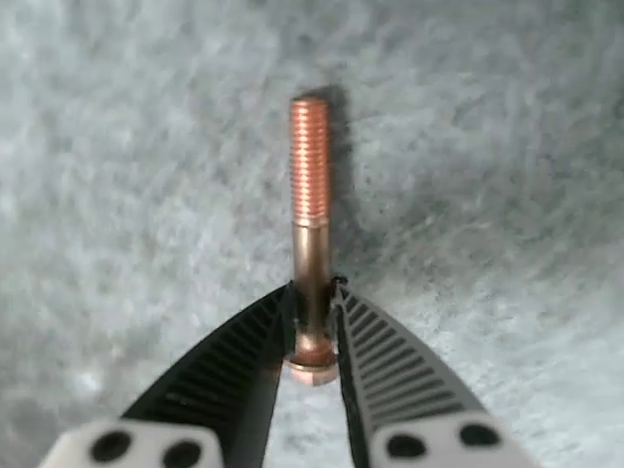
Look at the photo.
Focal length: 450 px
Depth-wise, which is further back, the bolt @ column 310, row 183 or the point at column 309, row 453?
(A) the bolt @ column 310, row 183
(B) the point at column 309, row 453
B
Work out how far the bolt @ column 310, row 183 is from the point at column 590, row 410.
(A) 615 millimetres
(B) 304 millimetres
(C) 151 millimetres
C
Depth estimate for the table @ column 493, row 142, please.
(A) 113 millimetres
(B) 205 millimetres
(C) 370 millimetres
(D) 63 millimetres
A
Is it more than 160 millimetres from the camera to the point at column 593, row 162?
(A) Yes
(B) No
B
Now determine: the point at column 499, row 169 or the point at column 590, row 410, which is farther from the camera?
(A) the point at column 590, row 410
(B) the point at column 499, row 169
A
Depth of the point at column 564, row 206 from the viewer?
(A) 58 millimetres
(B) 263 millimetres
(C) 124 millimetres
C
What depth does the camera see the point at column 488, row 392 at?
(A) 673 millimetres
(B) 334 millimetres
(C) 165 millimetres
C
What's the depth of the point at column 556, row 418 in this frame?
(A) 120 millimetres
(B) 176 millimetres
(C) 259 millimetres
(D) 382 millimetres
B
